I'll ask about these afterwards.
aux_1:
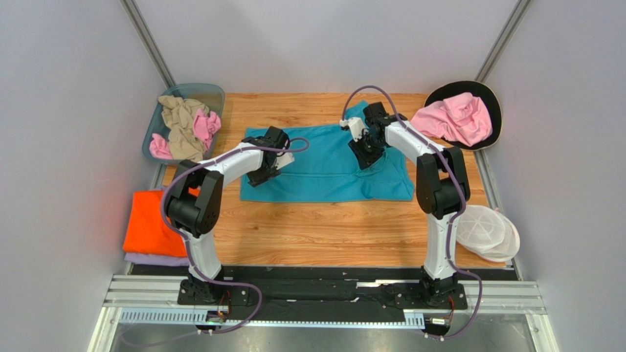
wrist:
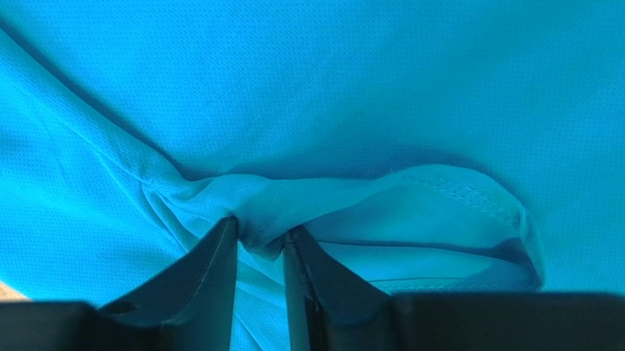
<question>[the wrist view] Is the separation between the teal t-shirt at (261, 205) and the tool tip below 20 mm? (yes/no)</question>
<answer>Yes.</answer>
